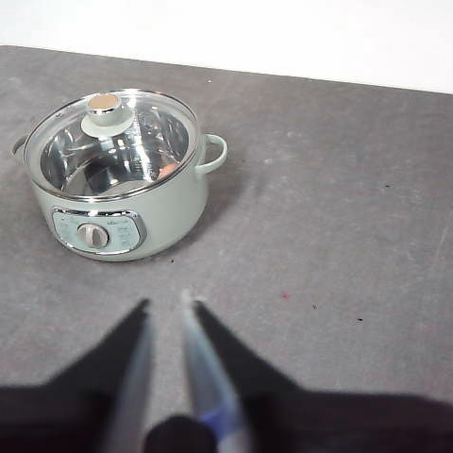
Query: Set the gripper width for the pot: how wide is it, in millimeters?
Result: Approximately 239 mm
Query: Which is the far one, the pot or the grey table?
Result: The grey table
